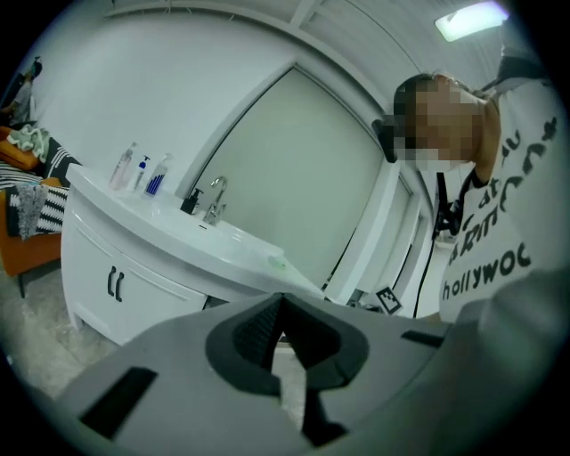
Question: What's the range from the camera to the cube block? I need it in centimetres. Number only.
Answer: not in the image

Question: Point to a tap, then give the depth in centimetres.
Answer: 213,215, 67.4 centimetres

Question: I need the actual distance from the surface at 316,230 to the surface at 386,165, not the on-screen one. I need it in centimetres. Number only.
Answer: 132.0

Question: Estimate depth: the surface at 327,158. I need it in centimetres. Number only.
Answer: 117.0

